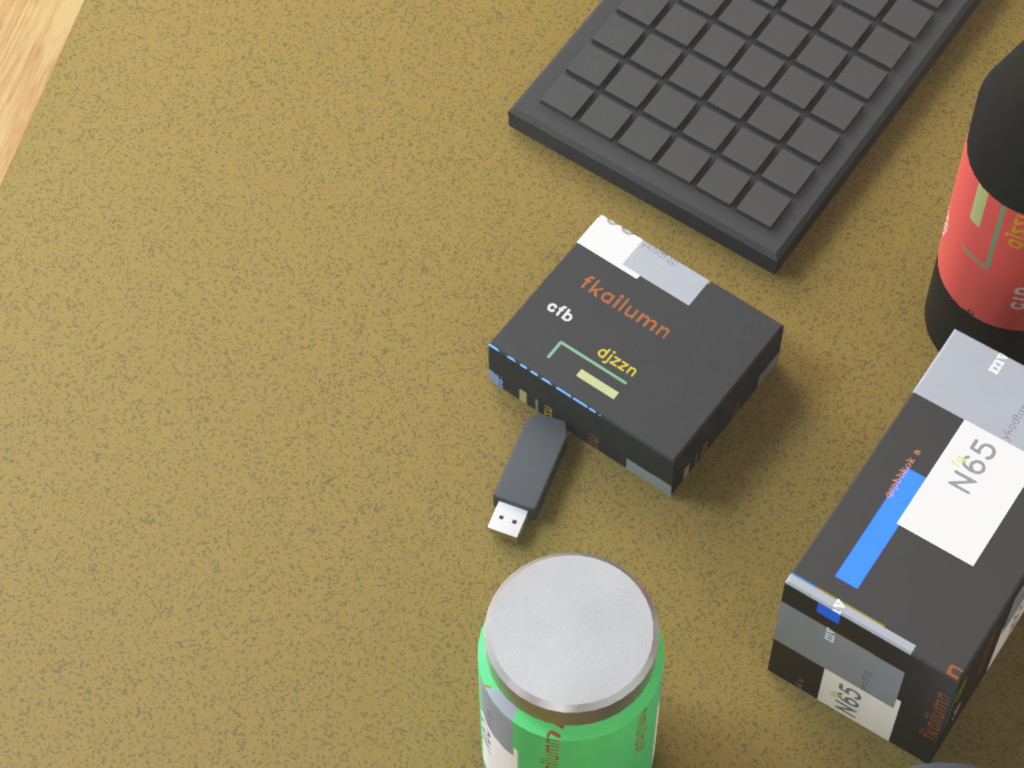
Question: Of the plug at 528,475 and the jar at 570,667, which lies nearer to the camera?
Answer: The jar

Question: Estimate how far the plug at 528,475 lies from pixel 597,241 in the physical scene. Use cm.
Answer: Approx. 9.9 centimeters

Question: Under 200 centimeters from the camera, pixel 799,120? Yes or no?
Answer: Yes

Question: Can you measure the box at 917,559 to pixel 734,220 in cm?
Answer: Approx. 19.8 centimeters

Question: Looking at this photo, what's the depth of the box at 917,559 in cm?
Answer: Approx. 88.6 centimeters

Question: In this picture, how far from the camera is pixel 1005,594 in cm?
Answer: Approx. 87.9 centimeters

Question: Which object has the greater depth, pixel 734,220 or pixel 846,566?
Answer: Pixel 734,220

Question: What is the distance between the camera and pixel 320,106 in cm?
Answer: Approx. 107.7 centimeters

